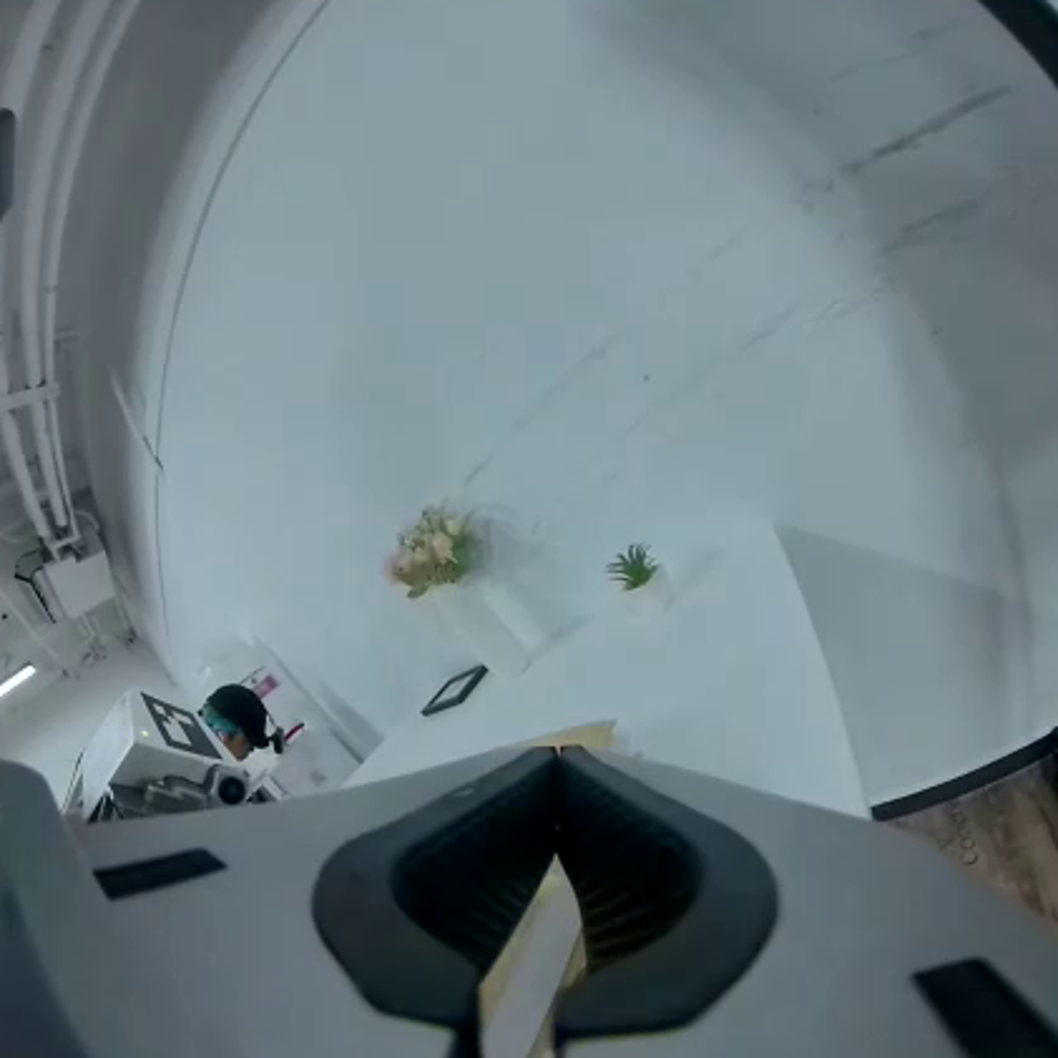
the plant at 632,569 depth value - 49 cm
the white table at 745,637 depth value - 32 cm
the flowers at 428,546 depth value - 58 cm
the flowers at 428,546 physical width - 17 cm
